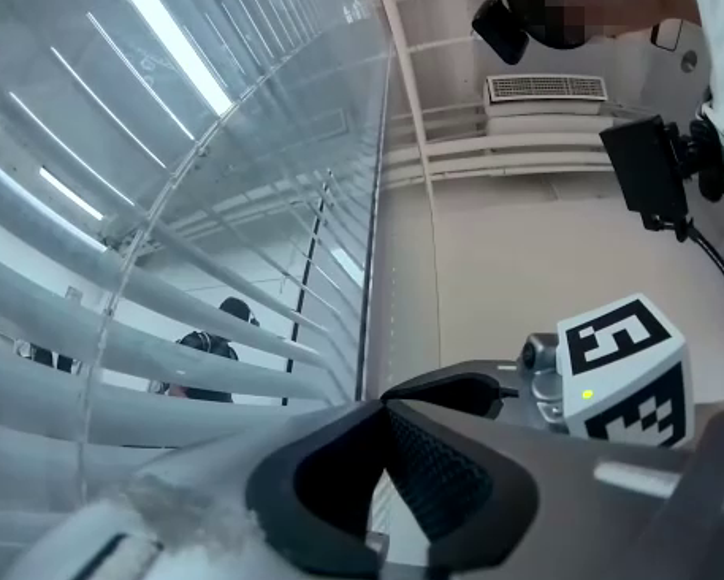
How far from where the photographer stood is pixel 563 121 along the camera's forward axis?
1031 millimetres

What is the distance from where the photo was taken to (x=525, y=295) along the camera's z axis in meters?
1.34

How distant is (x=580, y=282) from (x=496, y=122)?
118.8cm

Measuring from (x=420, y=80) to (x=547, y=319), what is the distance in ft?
5.90

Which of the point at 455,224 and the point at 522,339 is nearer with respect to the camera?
the point at 522,339

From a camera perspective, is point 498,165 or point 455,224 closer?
point 498,165

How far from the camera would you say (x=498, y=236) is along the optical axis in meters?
1.52

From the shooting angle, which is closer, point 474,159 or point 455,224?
point 474,159

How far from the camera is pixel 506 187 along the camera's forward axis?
5.311ft

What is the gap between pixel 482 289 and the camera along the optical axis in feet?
4.77

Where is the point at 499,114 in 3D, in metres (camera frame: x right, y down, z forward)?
(0.860, -1.098, 1.142)

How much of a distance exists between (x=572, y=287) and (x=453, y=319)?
84.0 centimetres

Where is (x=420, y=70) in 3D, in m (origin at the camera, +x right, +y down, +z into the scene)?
(0.375, -1.464, 1.202)

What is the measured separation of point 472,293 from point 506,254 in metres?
0.38

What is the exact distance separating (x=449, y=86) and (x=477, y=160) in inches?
23.72

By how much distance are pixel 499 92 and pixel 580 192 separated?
1.08 m

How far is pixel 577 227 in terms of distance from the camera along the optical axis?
1.33m

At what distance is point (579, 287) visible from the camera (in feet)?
4.03

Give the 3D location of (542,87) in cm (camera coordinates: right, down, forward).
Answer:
(108.6, -121.8, 93.1)

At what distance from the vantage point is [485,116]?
1292 millimetres

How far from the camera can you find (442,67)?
1.16 meters
